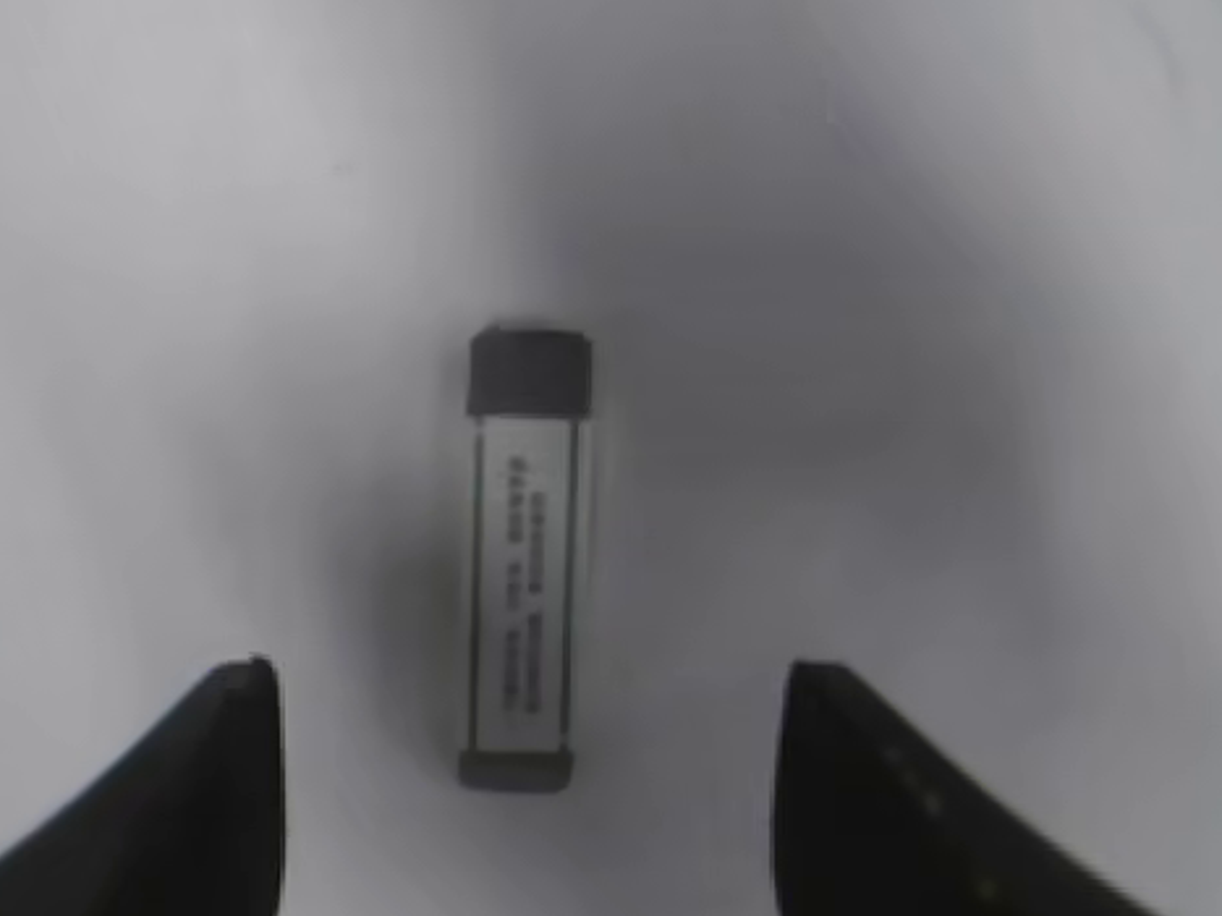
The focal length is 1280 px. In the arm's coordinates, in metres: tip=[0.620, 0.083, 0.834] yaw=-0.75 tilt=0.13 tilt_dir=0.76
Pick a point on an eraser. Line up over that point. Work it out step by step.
Eraser: at (532, 550)
Going straight down, the gripper lands at: (521, 603)
Error right in the picture ≈ 0.001 m
Error up in the picture ≈ 0.008 m
Picture right, in the arm's axes = (cos(yaw), sin(yaw)) = (cos(-0.75), sin(-0.75)) = (0.732, -0.682)
Picture up, in the arm's axes = (-sin(yaw), cos(yaw)) = (0.682, 0.732)
Move = error right × picture right + error up × picture up = 0.001 × (0.732, -0.682) + 0.008 × (0.682, 0.732) = (0.006, 0.005) m
Goal = tip + move = (0.620, 0.083) + (0.006, 0.005) = (0.626, 0.088) m
Distance to move = √(0.006² + 0.005²) = 0.008 m
Lined up already (within 0.02 m)? 0.008 < 0.02, so yes
